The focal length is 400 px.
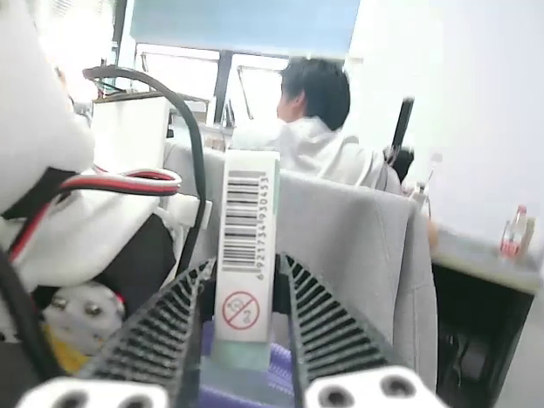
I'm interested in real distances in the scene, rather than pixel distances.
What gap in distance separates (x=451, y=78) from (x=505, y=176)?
1.539ft

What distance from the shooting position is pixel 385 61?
1.846 m

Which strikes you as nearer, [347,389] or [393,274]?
[347,389]

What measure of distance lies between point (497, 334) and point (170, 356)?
1.503 metres

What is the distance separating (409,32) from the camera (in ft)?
5.868

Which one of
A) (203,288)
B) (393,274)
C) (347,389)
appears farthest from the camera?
(393,274)

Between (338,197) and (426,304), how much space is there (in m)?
0.201

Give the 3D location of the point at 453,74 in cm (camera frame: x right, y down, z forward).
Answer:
(76.6, -54.6, 167.4)

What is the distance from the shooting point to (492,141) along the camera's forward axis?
1576 mm

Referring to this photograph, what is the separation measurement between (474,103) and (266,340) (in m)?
1.775

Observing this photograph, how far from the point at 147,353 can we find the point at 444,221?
1.746m

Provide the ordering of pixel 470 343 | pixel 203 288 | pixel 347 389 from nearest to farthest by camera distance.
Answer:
pixel 347 389, pixel 203 288, pixel 470 343

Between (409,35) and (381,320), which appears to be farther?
(409,35)

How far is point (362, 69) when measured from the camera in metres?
1.909

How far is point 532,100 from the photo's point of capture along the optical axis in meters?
1.505

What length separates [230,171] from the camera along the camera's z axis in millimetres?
124

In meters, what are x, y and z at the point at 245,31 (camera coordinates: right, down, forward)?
(-0.156, -1.022, 2.344)

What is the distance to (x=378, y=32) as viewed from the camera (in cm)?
187.6

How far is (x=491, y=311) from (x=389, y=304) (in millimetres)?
981

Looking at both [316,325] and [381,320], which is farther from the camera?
[381,320]

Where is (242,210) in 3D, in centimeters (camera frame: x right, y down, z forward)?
(-0.9, 0.2, 12.2)

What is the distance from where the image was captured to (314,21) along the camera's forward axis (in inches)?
82.81

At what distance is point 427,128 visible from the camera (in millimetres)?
1722
